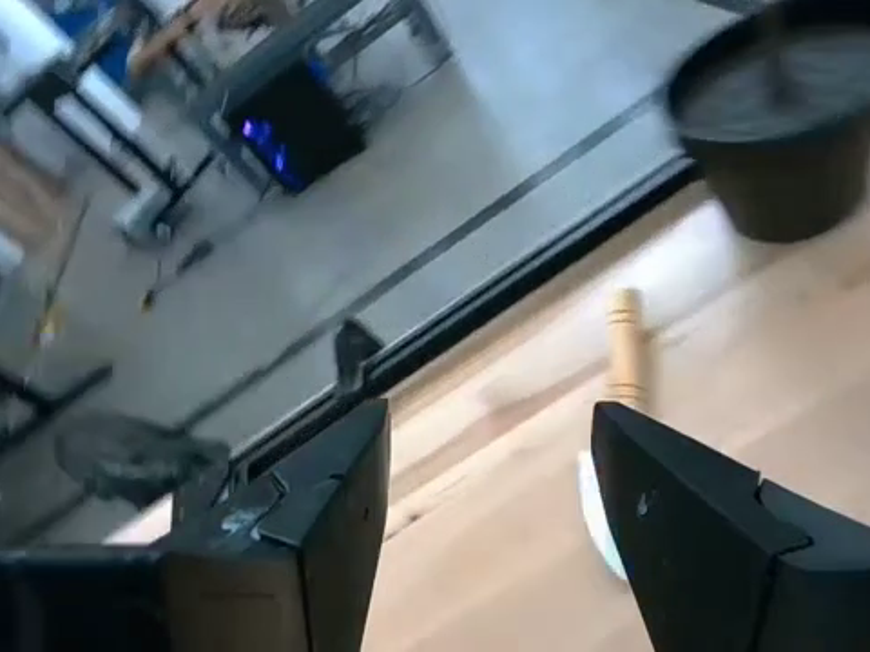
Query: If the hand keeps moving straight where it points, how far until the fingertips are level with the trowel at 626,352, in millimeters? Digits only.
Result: 251
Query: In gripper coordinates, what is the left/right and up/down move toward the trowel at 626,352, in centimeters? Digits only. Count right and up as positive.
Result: [11.1, -8.5]
